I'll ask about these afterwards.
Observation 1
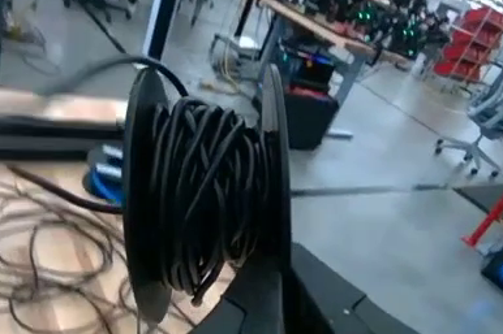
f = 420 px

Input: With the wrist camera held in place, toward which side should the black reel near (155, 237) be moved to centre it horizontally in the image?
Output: right
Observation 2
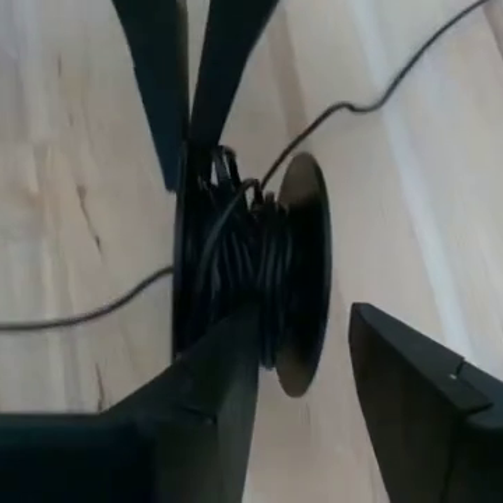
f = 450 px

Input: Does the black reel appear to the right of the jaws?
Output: no
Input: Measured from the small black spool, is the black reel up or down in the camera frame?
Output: up
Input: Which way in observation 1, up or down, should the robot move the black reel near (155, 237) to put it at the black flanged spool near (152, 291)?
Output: down
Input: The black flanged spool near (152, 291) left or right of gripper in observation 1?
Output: left
